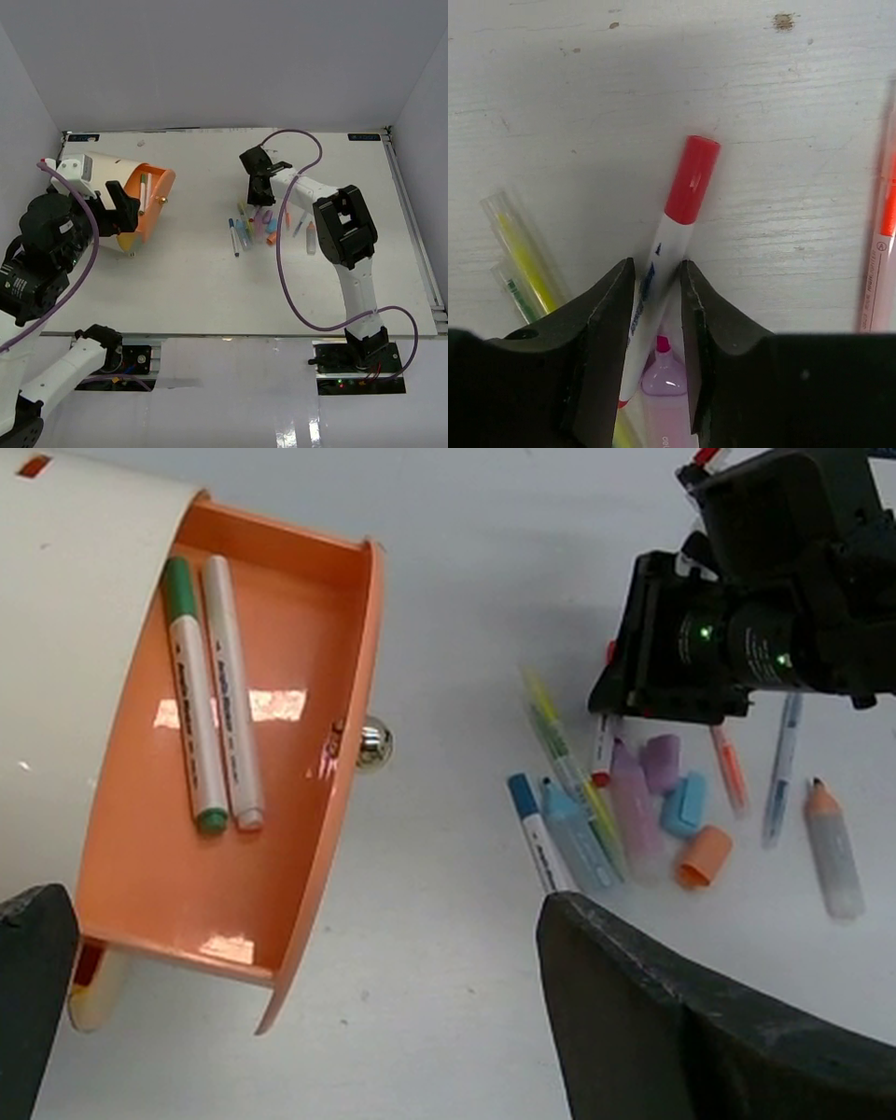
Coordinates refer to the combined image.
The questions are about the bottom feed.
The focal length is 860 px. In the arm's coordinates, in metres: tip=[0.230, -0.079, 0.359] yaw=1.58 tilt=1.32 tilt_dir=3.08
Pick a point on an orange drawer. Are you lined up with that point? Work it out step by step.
Orange drawer: at (232, 826)
Going straight down, the gripper lands at: (171, 1099)
Offset right in the image ≈ 0.005 m
Offset up in the image ≈ 0.083 m
Image right, in the arm's axes = (cos(yaw), sin(yaw)) = (cos(1.58), sin(1.58)) = (-0.009, 1.000)
Image up, in the arm's axes = (-sin(yaw), cos(yaw)) = (-1.000, -0.009)
Move = offset right × image right + offset up × image up = 0.005 × (-0.009, 1.000) + 0.083 × (-1.000, -0.009) = (-0.083, 0.004) m
Goal = tip + move = (0.230, -0.079) + (-0.083, 0.004) = (0.147, -0.075) m
Distance to move = √((-0.083)² + 0.004²) = 0.083 m
Lined up (within 0.02 m)? 0.083 ≥ 0.02, so no
